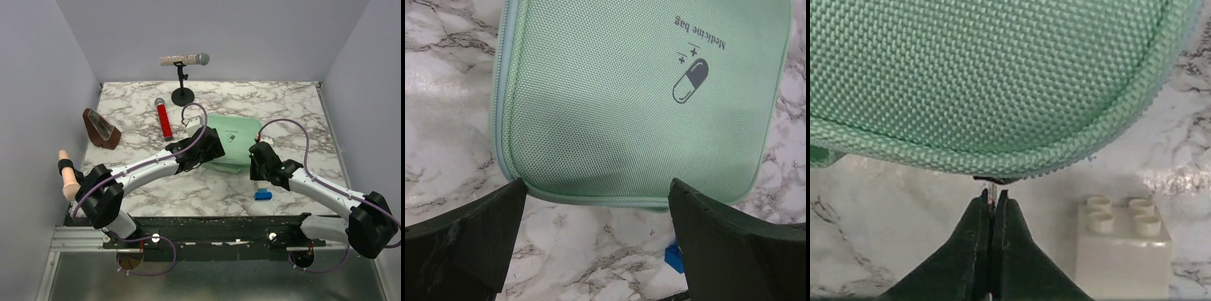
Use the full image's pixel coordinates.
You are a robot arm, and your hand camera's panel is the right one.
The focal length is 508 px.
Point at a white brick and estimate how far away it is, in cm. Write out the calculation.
Location: (1123, 246)
Edges: (1078, 247), (1171, 250)
Apparent size = √((1171 − 1078)² + (250 − 247)²) = 93 px
Real size ≈ 3.1 cm
Distance from the camera = focal length × real size ÷ apparent size = 508 × 3.1 ÷ 93 = 16.9 cm
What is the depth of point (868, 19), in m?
0.095
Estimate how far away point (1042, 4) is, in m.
0.093
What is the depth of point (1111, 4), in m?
0.092
